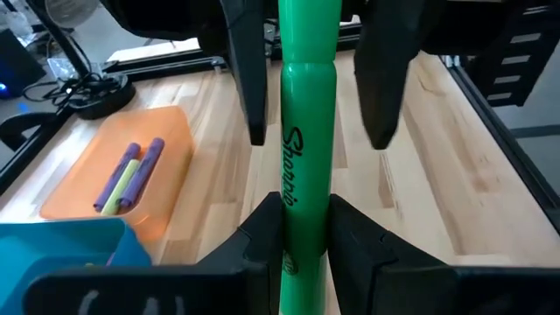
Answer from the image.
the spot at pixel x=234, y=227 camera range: 13.1 inches
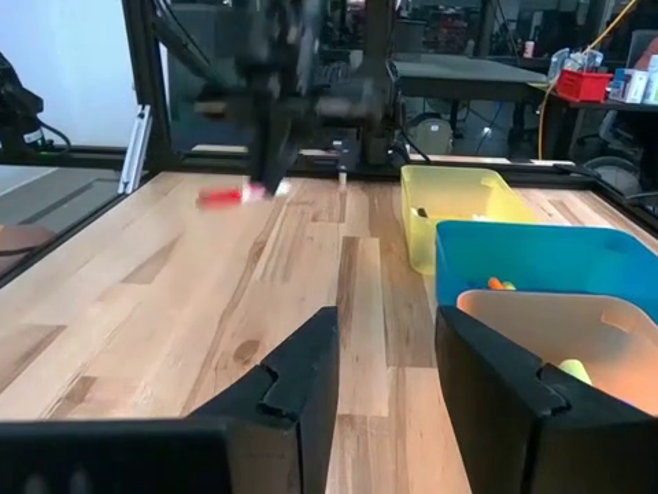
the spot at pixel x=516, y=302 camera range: 12.2 inches
